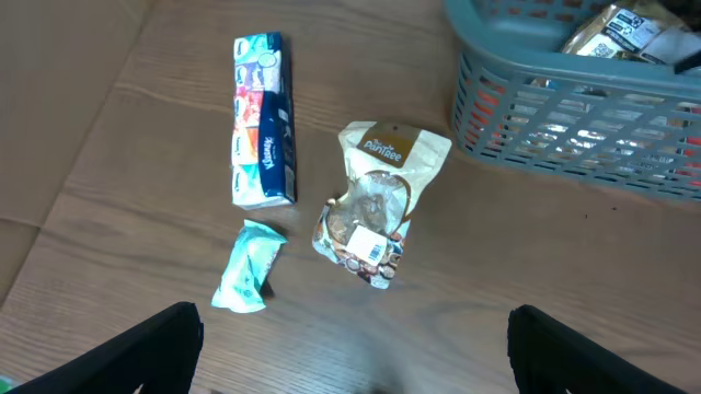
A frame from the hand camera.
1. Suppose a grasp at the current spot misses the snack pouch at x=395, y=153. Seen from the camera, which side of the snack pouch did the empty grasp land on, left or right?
Left
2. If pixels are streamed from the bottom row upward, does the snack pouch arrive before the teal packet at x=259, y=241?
No
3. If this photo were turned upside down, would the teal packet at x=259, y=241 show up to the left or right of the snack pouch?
Right
